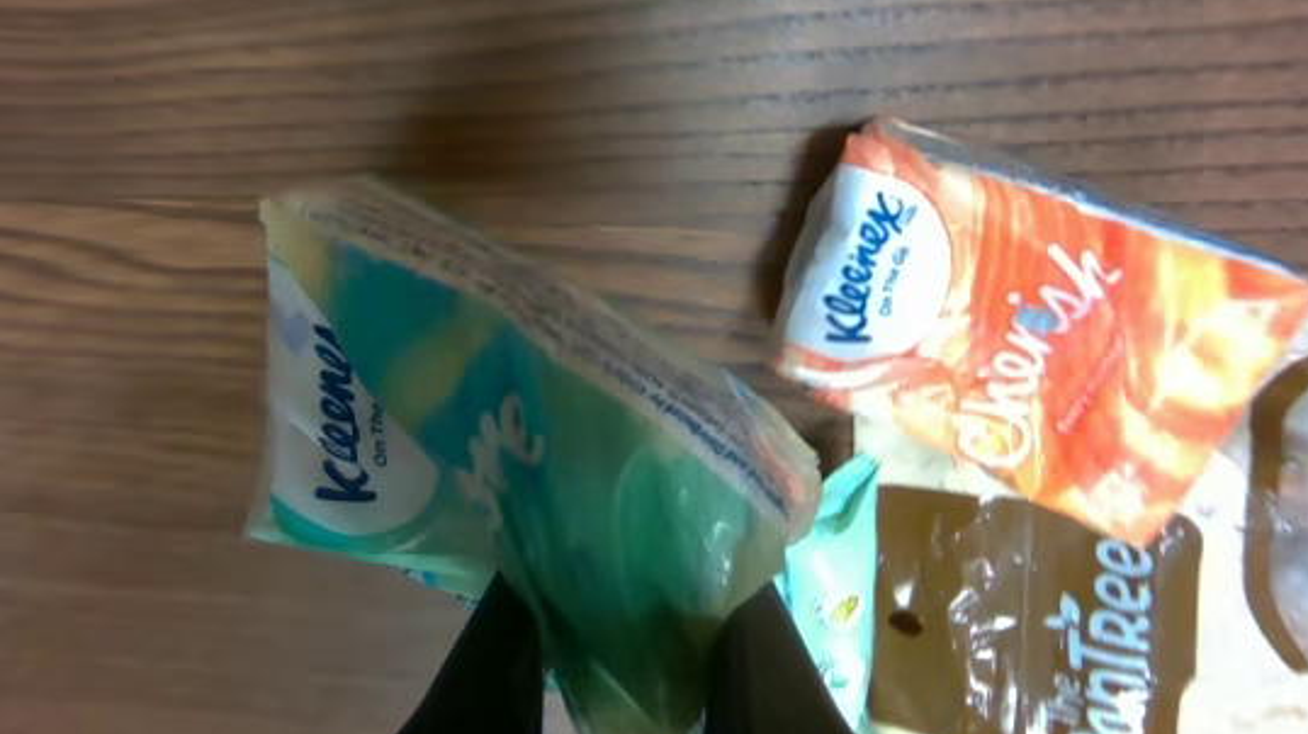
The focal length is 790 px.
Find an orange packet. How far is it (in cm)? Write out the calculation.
Pixel: (1058, 331)
Opposite edges: (968, 459), (1091, 194)
Size in the image = sqrt((1091 - 968)^2 + (459 - 194)^2) = 292 px
Actual size ≈ 5.2 cm
Distance = focal length * actual size / size in the image = 790 * 5.2 / 292 = 14.1 cm
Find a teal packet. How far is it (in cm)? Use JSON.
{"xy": [509, 438], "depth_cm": 9.0}
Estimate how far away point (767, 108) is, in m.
0.16
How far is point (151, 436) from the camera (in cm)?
18.9
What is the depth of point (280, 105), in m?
0.17
